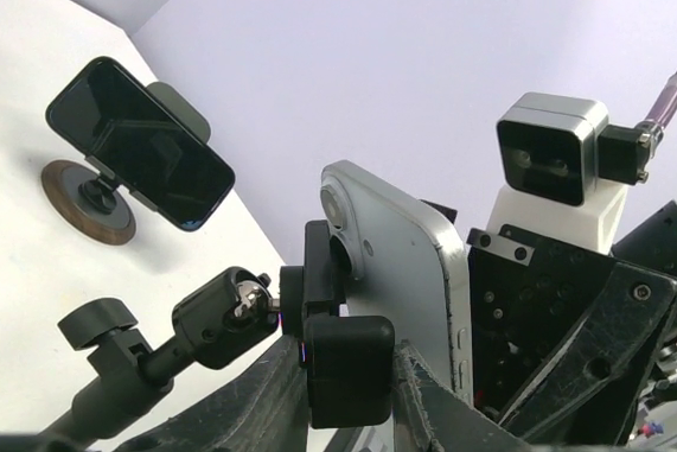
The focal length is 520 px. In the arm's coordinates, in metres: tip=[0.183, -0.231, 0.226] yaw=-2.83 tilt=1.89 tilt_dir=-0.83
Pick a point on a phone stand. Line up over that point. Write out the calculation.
Phone stand: at (81, 191)
Where the gripper would land: (349, 346)
Offset right in the image ≈ -0.147 m
Offset up in the image ≈ 0.322 m
Image right, in the arm's axes = (cos(yaw), sin(yaw)) = (cos(-2.83), sin(-2.83)) = (-0.952, -0.307)
Image up, in the arm's axes = (-sin(yaw), cos(yaw)) = (0.307, -0.952)
Move = offset right × image right + offset up × image up = -0.147 × (-0.952, -0.307) + 0.322 × (0.307, -0.952) = (0.239, -0.261) m
Target = tip + move = (0.183, -0.231) + (0.239, -0.261) = (0.422, -0.492) m
Distance to move = √(0.239² + (-0.261)²) = 0.354 m
Already lined up (within 0.02 m)? 0.354 ≥ 0.02, so no
